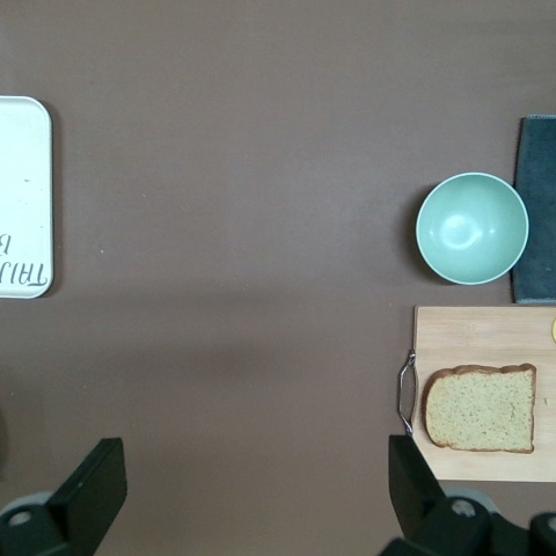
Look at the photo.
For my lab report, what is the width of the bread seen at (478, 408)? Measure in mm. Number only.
139
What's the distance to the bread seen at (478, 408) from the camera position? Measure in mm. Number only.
572
